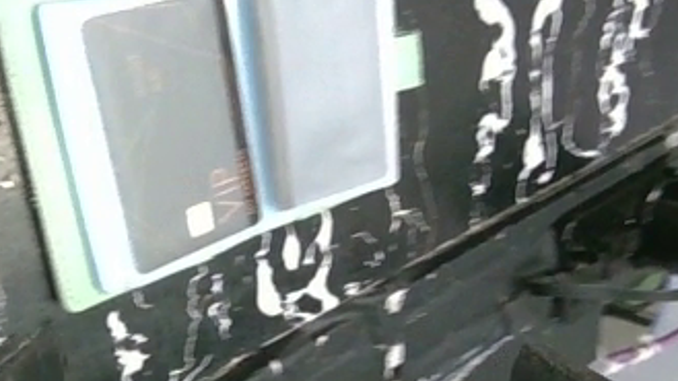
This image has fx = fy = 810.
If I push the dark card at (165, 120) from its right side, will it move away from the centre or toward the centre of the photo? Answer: away from the centre
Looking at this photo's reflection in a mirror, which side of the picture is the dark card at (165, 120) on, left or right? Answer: right
